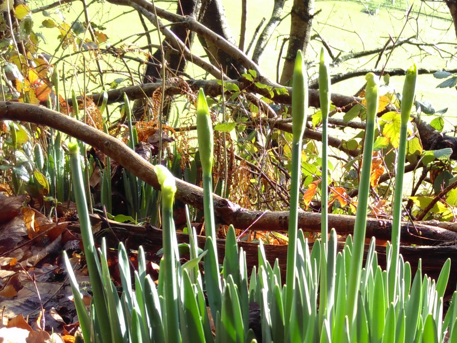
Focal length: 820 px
the tall green stem at 296,168 depth: 0.477 metres
